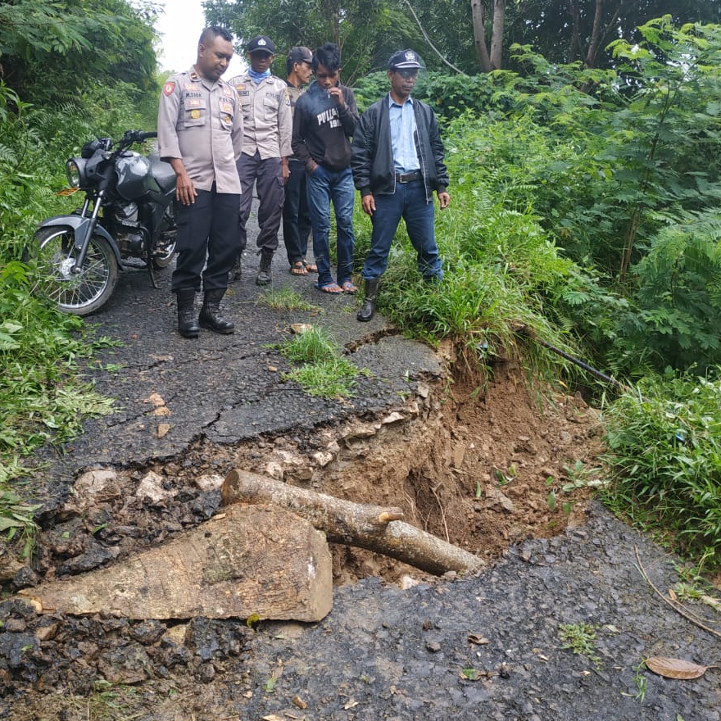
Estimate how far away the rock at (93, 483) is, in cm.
301.0
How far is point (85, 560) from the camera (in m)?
2.707
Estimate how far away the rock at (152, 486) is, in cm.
305.5
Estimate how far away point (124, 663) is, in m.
2.377
